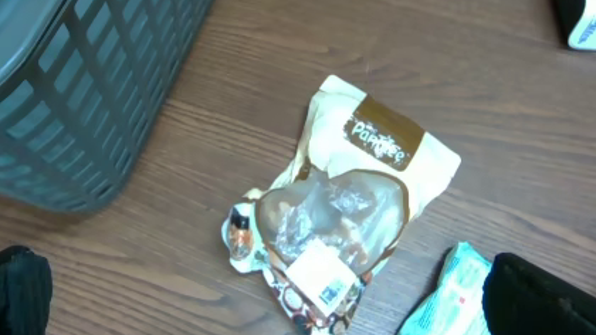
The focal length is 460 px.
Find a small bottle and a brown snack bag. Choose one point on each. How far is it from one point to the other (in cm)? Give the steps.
Small bottle: pixel (240, 243), depth ≈ 38.7 cm
Brown snack bag: pixel (312, 230), depth ≈ 39.0 cm
Offset across the image ≈ 6.2 cm
Depth offset = 39.0 − 38.7 = 0.3 cm
Distance = √(offset across the image² + depth offset²) = √(6.2² + 0.3²) = 6.2 cm
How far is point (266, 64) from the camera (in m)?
0.515
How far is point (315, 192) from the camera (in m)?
0.407
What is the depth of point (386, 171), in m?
0.426
